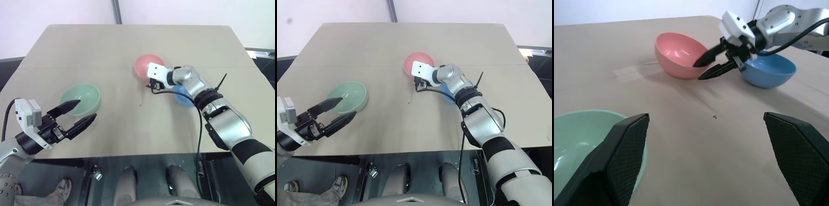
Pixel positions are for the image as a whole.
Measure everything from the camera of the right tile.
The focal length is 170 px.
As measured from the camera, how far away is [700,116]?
0.295 m

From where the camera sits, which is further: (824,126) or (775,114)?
(824,126)

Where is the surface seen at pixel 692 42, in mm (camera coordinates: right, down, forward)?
(2, -150, 412)

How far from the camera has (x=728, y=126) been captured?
283mm

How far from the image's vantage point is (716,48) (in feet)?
1.067

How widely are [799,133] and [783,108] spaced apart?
1.031 feet

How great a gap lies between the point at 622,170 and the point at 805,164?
73mm

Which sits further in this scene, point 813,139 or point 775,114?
point 775,114

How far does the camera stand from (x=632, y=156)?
0.244 ft

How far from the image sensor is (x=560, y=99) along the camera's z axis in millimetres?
284

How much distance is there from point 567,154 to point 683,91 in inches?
8.40

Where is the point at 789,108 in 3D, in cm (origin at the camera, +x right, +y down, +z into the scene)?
(20.4, 1.0, 35.1)

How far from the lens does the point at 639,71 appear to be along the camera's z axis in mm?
383

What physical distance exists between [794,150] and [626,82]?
331 millimetres

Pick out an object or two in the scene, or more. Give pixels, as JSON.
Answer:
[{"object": "blue bowl", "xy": [768, 71]}]

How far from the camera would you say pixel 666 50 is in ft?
1.290

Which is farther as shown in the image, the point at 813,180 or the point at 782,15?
the point at 782,15

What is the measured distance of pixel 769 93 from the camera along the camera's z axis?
38.4cm
